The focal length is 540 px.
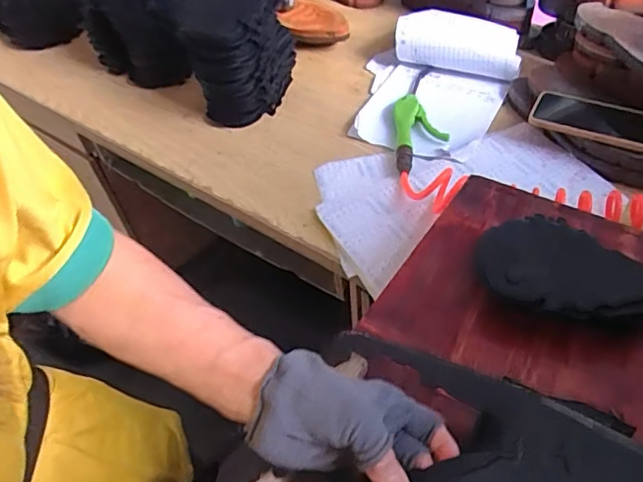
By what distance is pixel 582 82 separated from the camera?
31.83 inches

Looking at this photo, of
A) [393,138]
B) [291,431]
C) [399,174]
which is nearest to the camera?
[291,431]

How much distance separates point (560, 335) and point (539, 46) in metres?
0.664

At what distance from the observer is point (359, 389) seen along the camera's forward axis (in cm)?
34.8

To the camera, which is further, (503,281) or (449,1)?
(449,1)

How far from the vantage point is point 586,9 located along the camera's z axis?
2.500 feet

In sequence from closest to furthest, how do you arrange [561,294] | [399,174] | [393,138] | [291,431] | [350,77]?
[291,431] → [561,294] → [399,174] → [393,138] → [350,77]

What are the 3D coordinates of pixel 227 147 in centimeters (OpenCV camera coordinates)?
(-13.4, -13.7, 81.4)

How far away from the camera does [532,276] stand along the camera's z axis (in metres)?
0.446

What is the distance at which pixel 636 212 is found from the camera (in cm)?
61.5

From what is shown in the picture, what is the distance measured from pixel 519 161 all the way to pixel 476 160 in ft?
0.194

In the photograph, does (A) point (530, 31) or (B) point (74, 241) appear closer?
(B) point (74, 241)

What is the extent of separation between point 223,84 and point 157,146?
0.450 ft

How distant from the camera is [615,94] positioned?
2.544 feet

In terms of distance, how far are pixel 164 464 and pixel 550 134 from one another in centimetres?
62.2

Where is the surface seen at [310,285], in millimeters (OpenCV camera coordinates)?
(-14, 66, 811)

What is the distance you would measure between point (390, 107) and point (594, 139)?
30.2 centimetres

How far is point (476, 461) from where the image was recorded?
0.324 metres

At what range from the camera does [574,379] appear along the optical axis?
419 mm

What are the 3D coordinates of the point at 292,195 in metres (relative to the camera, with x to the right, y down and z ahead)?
(-0.036, -0.061, 0.734)

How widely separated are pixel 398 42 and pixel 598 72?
31.9cm

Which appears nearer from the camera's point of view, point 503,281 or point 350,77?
point 503,281

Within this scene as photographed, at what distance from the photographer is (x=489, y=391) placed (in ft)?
1.185
